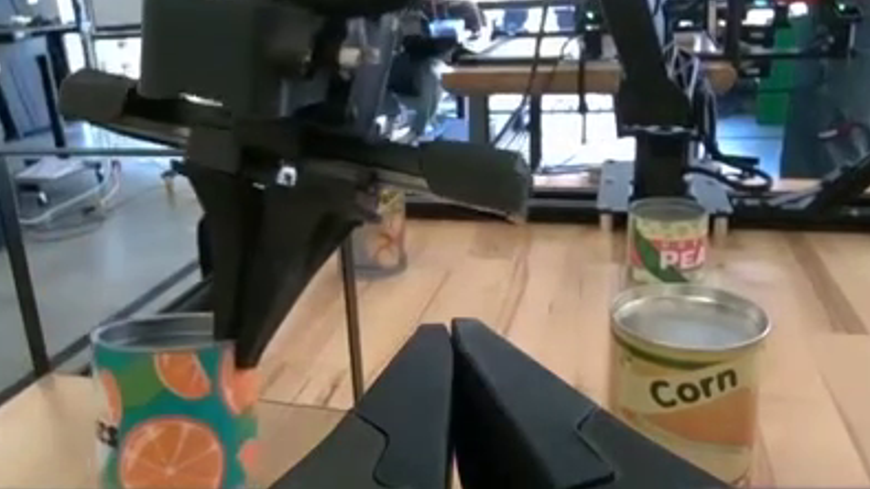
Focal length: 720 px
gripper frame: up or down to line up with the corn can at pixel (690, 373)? down
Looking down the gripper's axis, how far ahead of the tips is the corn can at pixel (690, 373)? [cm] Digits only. 16.3
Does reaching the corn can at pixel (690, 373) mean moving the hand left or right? right
